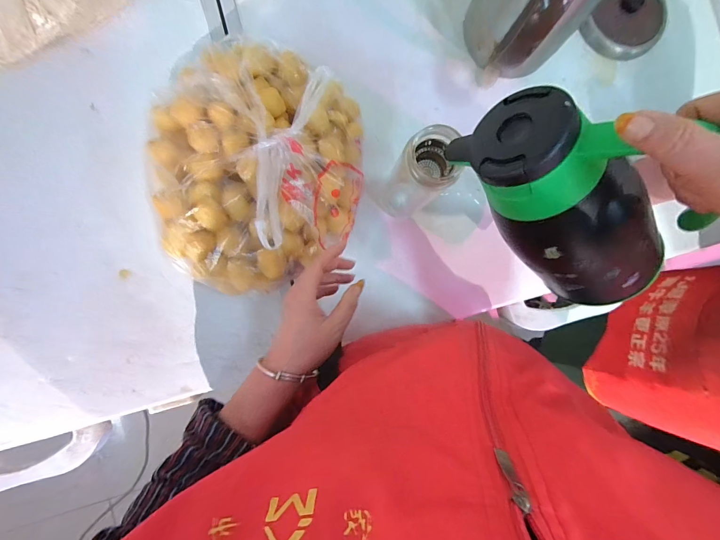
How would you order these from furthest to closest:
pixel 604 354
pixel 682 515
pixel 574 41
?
1. pixel 604 354
2. pixel 574 41
3. pixel 682 515

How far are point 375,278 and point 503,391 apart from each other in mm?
304

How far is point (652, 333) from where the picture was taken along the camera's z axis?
27.18 inches

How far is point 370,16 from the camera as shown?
51.7cm

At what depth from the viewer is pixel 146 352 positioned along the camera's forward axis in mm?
473

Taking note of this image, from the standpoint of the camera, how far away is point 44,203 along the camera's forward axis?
1.558 ft

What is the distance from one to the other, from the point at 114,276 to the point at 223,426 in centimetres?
28.8

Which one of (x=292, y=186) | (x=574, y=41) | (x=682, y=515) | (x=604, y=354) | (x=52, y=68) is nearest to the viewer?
(x=682, y=515)

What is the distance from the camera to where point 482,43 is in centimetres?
50.1

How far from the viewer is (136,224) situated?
481mm

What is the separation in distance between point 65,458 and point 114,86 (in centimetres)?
52.3

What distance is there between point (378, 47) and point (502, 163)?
377 millimetres

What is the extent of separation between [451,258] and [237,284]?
1.020 feet

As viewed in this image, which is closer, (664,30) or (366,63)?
(366,63)

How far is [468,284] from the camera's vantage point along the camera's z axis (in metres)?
0.521

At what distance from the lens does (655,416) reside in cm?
65.4

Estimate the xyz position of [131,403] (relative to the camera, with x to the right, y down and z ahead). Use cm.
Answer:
(-31.1, 18.2, 46.0)

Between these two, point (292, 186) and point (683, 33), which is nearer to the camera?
point (292, 186)

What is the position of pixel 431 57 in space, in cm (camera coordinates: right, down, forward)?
(11.0, -32.9, 52.1)

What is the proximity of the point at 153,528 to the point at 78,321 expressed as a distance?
41.3 centimetres

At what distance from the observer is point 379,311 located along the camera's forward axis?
49.9cm

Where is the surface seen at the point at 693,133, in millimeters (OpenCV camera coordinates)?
(185, -75, 187)
